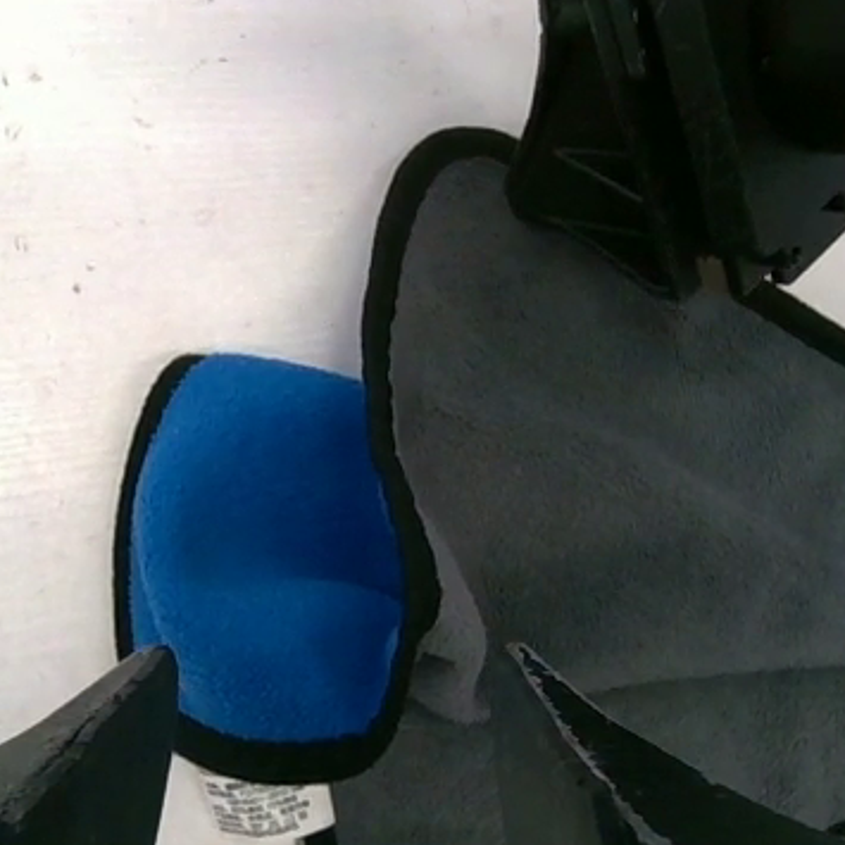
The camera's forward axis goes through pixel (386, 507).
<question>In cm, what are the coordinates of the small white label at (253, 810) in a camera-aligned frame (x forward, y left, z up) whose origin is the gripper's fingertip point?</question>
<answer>[10.0, 2.8, -5.7]</answer>
